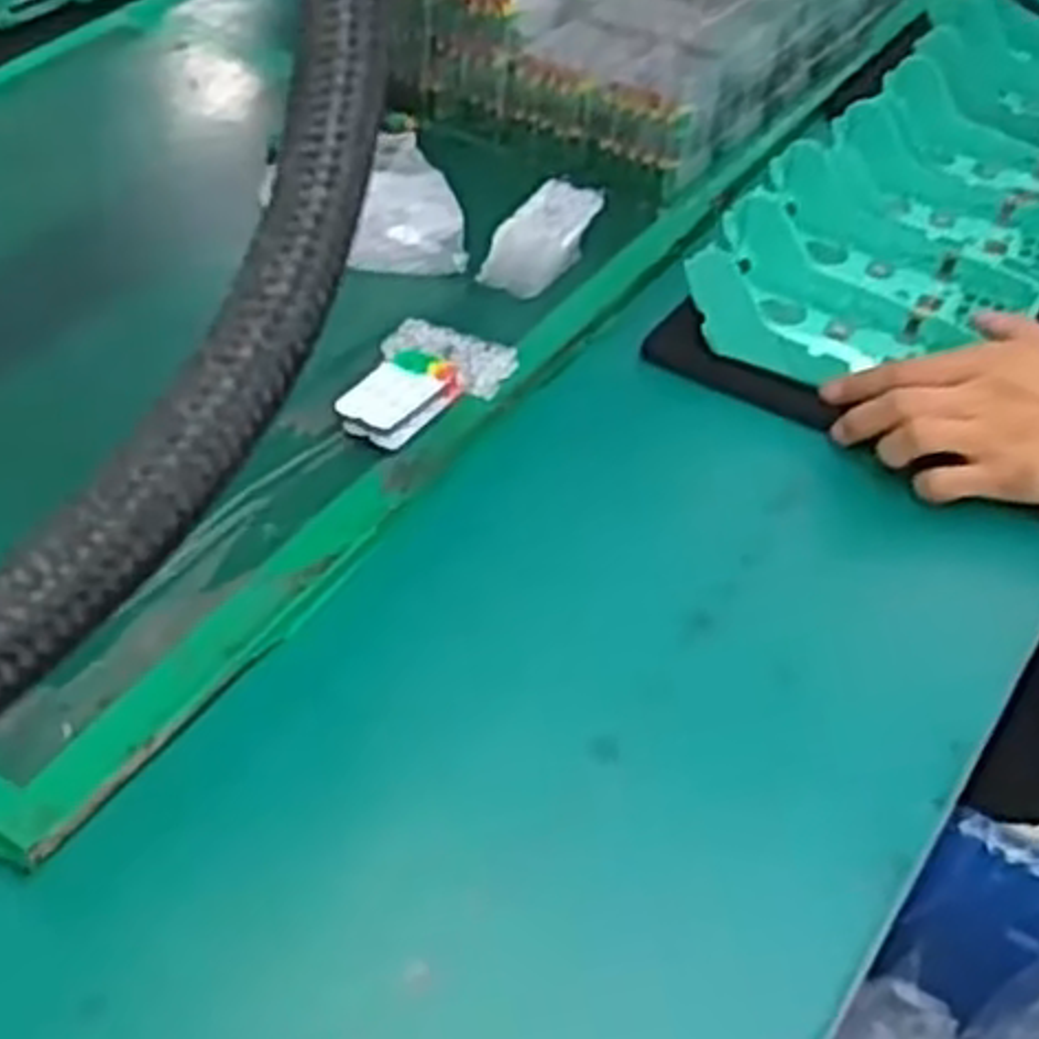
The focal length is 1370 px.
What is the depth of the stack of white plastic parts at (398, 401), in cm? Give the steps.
Opposite edges: (353, 438), (444, 358)
True span: about 6.1 cm
Span in pixels = sqrt((444 - 353)^2 + (438 - 358)^2) = 121 px
Depth = focal length * true span / span in pixels = 1370 * 6.1 / 121 = 69.1 cm
